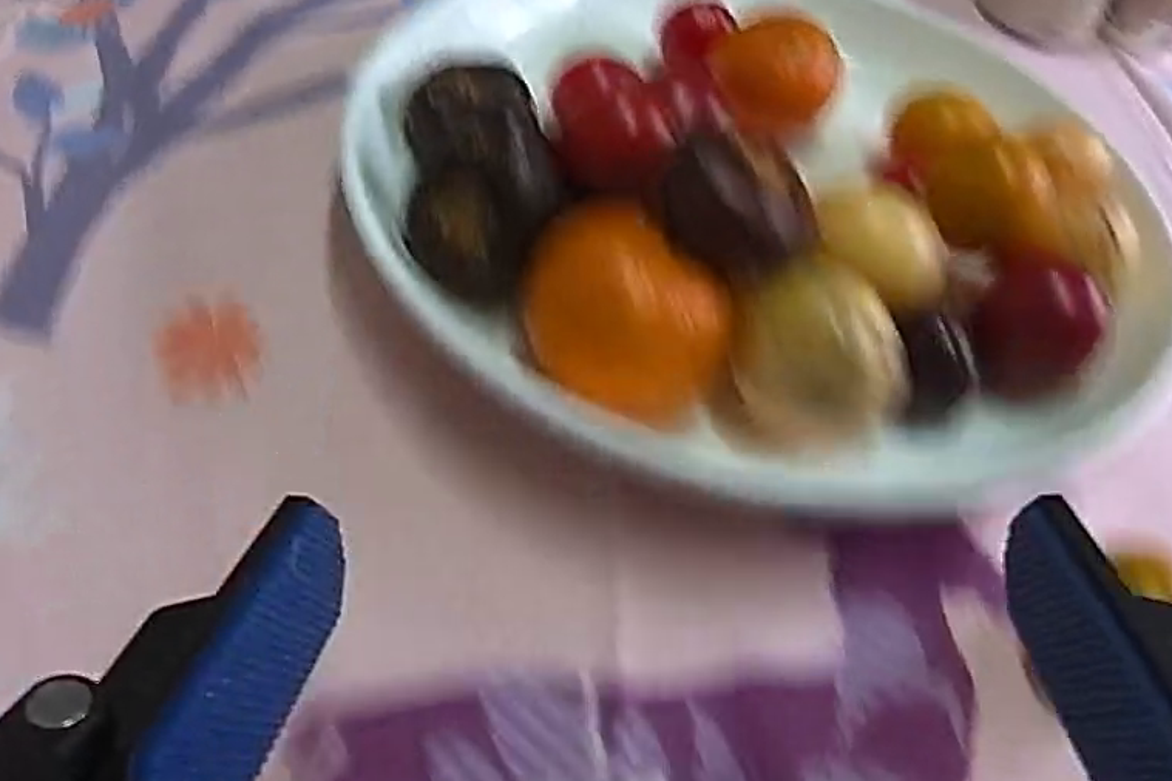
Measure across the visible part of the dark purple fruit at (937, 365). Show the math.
Real size: about 2.7 cm
Edges: (934, 313), (941, 422)
Size in the image = sqrt((941 - 934)^2 + (422 - 313)^2) = 109 px
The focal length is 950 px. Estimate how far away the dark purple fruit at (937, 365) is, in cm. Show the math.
Distance = focal length * real size / size in the image = 950 * 2.7 / 109 = 23.5 cm
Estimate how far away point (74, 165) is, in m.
0.26
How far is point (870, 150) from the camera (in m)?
0.33
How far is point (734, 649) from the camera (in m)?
0.19
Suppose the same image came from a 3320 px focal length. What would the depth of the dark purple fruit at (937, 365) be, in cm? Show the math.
Distance = focal length * real size / size in the image = 3320 * 2.7 / 109 = 82.2 cm
